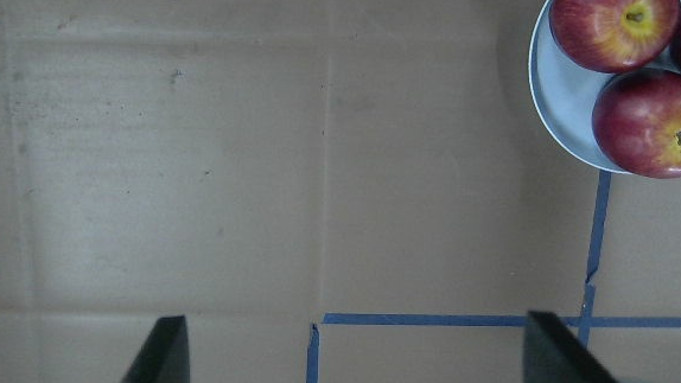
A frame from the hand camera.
**Do I correct left or right to get aligned with the apple seen at 613,12?**
right

**Say the depth of the apple seen at 613,12. Roughly is fine.**
about 0.36 m

**Would the jaws have to travel up or down in the wrist-cam image to be aimed directly at the apple seen at 613,12?**
up

